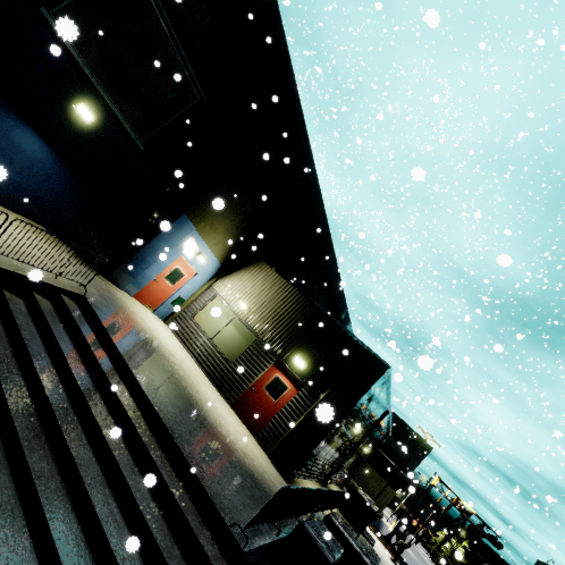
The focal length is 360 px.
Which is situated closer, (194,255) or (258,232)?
(194,255)

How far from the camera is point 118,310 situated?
10539mm

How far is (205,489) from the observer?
6.02 meters

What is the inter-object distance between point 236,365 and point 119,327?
5908mm

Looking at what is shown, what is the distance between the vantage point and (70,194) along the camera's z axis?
34.8 ft

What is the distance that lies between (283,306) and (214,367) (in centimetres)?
360

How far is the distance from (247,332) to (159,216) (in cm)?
572

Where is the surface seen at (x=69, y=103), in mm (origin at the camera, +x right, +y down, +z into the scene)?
(-5522, -4622, 9296)

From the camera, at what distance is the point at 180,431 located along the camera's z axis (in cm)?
713

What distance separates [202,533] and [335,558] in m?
3.66

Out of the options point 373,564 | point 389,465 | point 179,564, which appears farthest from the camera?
point 389,465

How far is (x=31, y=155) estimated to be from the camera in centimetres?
941

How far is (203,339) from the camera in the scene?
15.2 meters

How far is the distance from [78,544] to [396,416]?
4707cm

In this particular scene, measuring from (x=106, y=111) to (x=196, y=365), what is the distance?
30.6 feet

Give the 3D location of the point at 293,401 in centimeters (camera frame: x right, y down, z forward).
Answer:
(36, 422, 1304)

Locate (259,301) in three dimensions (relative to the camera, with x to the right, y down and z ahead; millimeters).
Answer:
(-1010, 797, 15417)

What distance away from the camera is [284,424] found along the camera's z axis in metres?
12.7

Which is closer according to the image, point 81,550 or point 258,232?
point 81,550

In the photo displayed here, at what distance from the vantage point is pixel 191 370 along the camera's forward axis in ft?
41.8

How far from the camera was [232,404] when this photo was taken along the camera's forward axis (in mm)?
13627

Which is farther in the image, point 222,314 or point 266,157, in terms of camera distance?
point 222,314

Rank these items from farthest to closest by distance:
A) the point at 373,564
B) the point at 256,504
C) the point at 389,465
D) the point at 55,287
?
the point at 389,465, the point at 373,564, the point at 55,287, the point at 256,504
